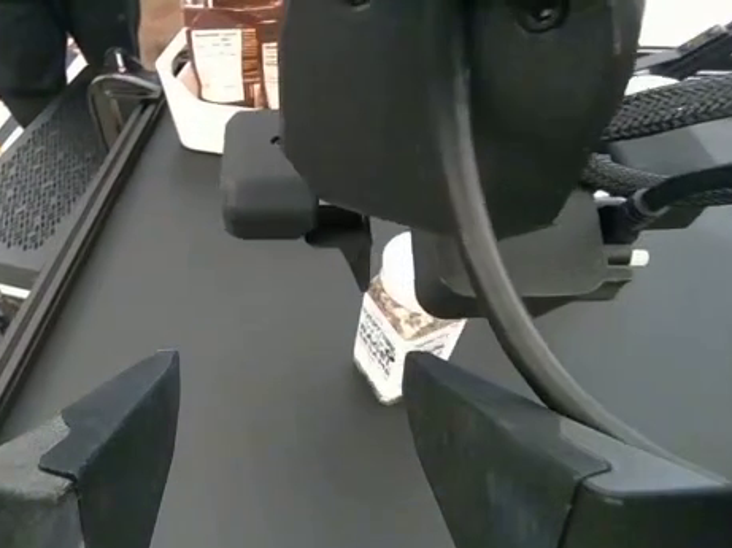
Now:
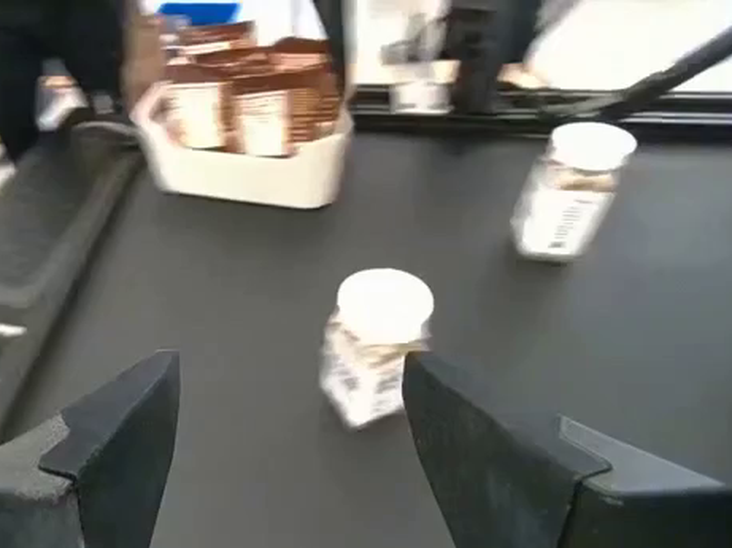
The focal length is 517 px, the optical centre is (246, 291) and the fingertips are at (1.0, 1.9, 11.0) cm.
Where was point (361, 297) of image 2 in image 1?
[405, 261]
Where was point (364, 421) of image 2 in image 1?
[394, 396]
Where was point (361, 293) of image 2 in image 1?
[404, 256]
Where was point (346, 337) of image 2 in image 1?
[387, 304]
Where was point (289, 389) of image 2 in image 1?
[318, 359]
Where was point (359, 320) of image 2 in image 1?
[403, 285]
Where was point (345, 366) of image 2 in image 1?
[381, 336]
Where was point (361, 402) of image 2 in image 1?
[396, 375]
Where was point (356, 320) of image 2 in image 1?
[399, 286]
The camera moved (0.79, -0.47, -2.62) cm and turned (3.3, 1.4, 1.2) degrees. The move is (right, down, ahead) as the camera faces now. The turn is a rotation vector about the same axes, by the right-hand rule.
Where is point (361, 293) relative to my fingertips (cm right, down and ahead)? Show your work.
Same point in image 1: (404, 256)
Lens distortion: small
Corrected for the turn = (404, 256) rotated by (-3.3, -1.4, -1.2) degrees = (389, 283)
Disparity in x = 389 - 361 = 28 px
Pixels from centre = 389 - 246 = 143 px
Depth = (focal length * move right - pixels from centre * move ahead) / disparity = (517 * 0.79 - 143 * (-2.62)) / 28 = (408.43 - (-374.66)) / 28 = 783.09 / 28 = 28.0 cm
Right of the camera = (x - centre x) * depth / focal length = (361 - 246) * 28.0 / 517 = 6.2 cm
Down from the camera = (y - centre y) * depth / focal length = (293 - 291) * 28.0 / 517 = 0.1 cm
Offset = (right, down, depth) - fingertips = (6.2, 0.1, 28.0) - (1.0, 1.9, 11.0) = (5.2, -1.8, 17.0) cm
Would the fingertips close on that exact spot? no
